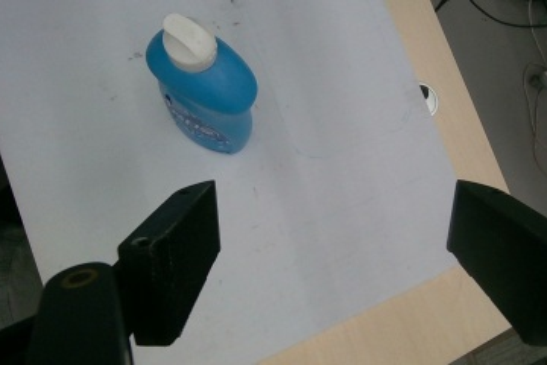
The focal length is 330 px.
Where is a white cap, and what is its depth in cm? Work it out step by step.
Pixel: (189, 41)
Edge pixels: (173, 61), (200, 26)
Apparent size = √((200 − 173)² + (61 − 26)²) = 44 px
Real size ≈ 2.8 cm
Depth = focal length × real size / apparent size = 330 × 2.8 / 44 = 21.0 cm
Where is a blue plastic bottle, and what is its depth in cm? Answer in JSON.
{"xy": [204, 75], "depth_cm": 22.9}
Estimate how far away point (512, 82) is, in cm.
135.8
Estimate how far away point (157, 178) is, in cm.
37.5
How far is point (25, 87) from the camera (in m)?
0.360
